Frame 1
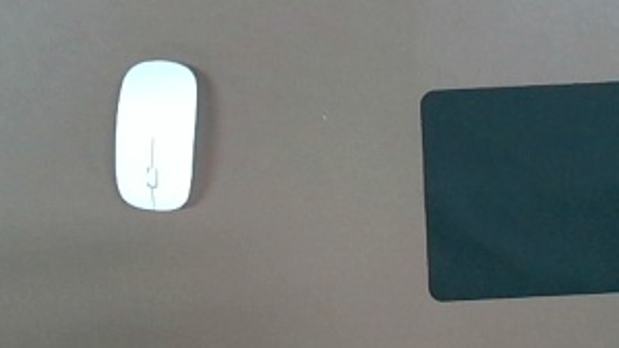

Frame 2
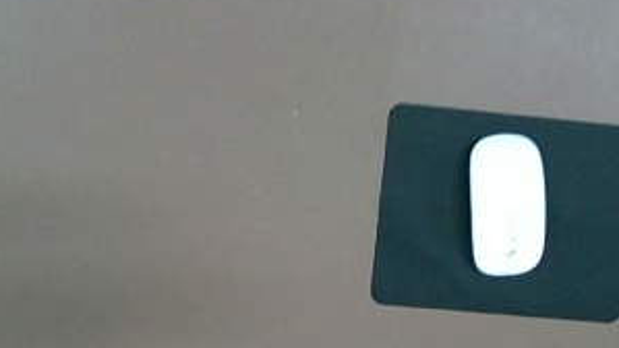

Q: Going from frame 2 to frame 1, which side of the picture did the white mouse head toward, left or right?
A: Left.
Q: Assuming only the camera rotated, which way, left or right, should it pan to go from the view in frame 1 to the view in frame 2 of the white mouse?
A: Left.
